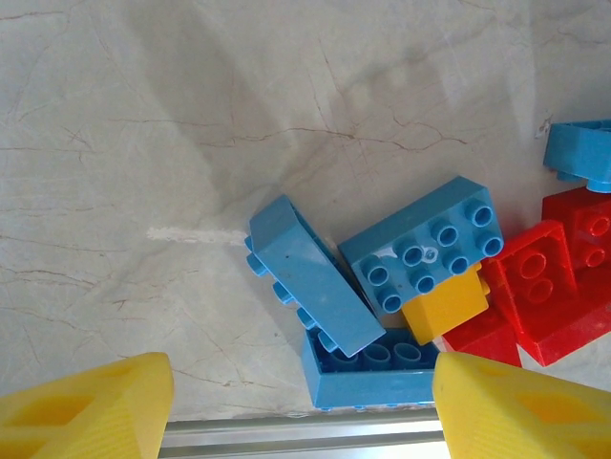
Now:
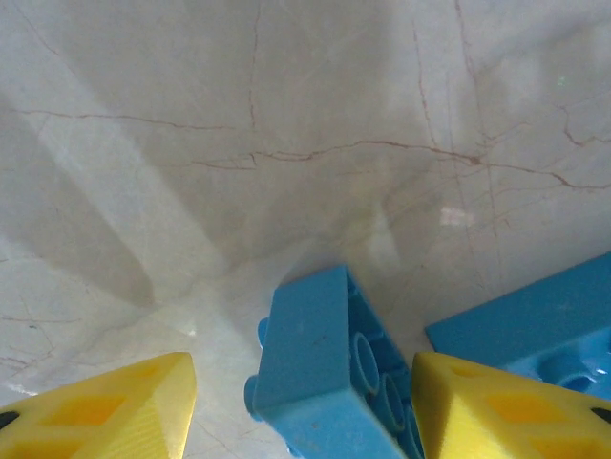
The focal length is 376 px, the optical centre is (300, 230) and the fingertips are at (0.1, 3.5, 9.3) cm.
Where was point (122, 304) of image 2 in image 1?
[156, 237]
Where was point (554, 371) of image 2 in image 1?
[402, 248]
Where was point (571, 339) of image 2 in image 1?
[409, 230]
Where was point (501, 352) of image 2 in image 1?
[377, 244]
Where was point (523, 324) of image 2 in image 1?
[390, 229]
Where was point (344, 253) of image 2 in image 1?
[288, 194]
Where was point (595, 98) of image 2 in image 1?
[404, 102]
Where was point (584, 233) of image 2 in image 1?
[421, 177]
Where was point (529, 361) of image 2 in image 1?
[389, 245]
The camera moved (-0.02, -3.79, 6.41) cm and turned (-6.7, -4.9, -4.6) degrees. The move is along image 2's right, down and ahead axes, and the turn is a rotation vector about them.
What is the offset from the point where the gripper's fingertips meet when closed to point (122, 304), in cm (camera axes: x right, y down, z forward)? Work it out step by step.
Same point in image 1: (156, 237)
Lens distortion: small
With the camera's turn undone = (156, 237) rotated by (6.7, 4.9, 4.6) degrees = (193, 183)
Parallax in y = 183 - 304 = -121 px
Pixels from centre = 183 - 230 = -47 px
Depth = (focal length * move down - pixels from centre * move ahead) / parallax = (376 * (-3.79) - (-47) * 6.41) / (-121) = (-1425.04 - (-301.27)) / (-121) = -1123.77 / (-121) = 9.3 cm
Right of the camera = (x - centre x) * depth / focal length = (122 - 300) * 9.3 / 376 = -4.4 cm
Down from the camera = (y - centre y) * depth / focal length = (304 - 230) * 9.3 / 376 = 1.8 cm
Offset = (right, down, depth) - fingertips = (-4.4, 1.8, 9.3) - (0.1, 3.5, 9.3) = (-4.5, -1.7, 0.0) cm
Between the fingers? maybe
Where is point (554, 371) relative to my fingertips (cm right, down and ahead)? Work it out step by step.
Same point in image 1: (402, 248)
Lens distortion: small
With the camera's turn undone = (402, 248) rotated by (6.7, 4.9, 4.6) degrees = (437, 214)
Parallax in y = 214 - 371 = -157 px
Pixels from centre = 214 - 230 = -16 px
Depth = (focal length * move down - pixels from centre * move ahead) / parallax = (376 * (-3.79) - (-16) * 6.41) / (-157) = (-1425.04 - (-102.56)) / (-157) = -1322.48 / (-157) = 8.4 cm
Right of the camera = (x - centre x) * depth / focal length = (554 - 300) * 8.4 / 376 = 5.7 cm
Down from the camera = (y - centre y) * depth / focal length = (371 - 230) * 8.4 / 376 = 3.2 cm
Offset = (right, down, depth) - fingertips = (5.7, 3.2, 8.4) - (0.1, 3.5, 9.3) = (5.6, -0.3, -0.9) cm
Between the fingers? no
